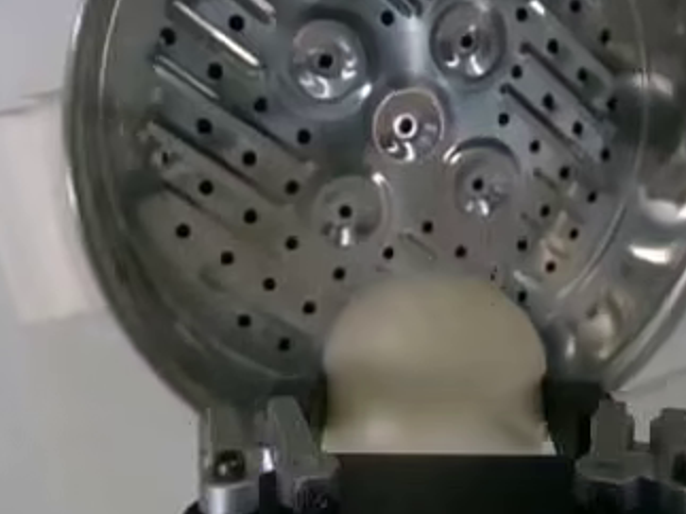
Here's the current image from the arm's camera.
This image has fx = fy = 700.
Query: Relative to the camera, is the empty perforated tray at <406, 107> nearer than the baozi at <436, 362>? Answer yes or no.
Result: no
Query: At what distance from the camera does the point at <495, 202> appear?
Result: 361 mm
Query: Is the point at <64, 103> nearer to the point the photo was taken from than the point at <332, 187>? Answer yes or no.
Result: yes
Query: Along the camera's depth axis, how much farther is the point at <107, 362> than the point at <665, 107>?
Result: 131 mm
